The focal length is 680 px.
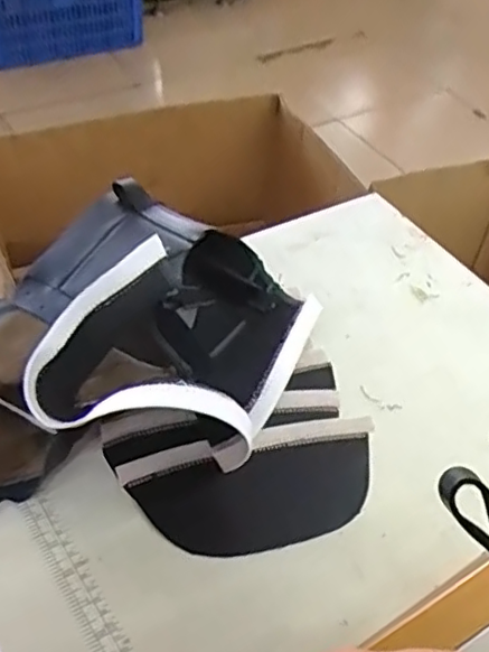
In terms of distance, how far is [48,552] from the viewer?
0.443 meters

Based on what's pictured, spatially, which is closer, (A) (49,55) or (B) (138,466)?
(B) (138,466)

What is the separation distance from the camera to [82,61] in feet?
8.209

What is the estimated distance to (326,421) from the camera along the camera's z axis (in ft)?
1.738

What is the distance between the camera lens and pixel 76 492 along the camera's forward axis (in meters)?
0.481

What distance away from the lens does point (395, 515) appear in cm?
48.3

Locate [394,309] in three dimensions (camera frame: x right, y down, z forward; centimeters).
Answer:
(14.1, -1.1, 65.6)

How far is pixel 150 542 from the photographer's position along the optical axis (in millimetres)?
455

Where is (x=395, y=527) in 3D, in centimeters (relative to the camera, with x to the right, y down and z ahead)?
(11.0, 14.6, 47.6)

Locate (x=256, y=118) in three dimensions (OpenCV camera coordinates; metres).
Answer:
(0.021, -0.323, 1.197)

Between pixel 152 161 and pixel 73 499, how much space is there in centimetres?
82.5

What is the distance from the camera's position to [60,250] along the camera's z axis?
590 mm

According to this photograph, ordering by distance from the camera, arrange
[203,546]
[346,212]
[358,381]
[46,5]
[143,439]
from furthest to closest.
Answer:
[46,5], [346,212], [358,381], [143,439], [203,546]

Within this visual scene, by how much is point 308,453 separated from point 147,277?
174mm

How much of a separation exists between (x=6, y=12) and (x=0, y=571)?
229.1cm

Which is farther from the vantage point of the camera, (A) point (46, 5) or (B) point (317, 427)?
(A) point (46, 5)

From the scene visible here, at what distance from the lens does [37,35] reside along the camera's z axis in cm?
242.6

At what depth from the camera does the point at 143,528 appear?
46.3cm

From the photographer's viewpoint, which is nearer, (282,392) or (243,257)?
(282,392)

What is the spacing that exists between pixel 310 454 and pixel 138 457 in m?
0.129

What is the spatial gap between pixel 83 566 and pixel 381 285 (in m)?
0.388

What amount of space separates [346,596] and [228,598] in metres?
0.079

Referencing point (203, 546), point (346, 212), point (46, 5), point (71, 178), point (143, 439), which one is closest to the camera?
point (203, 546)
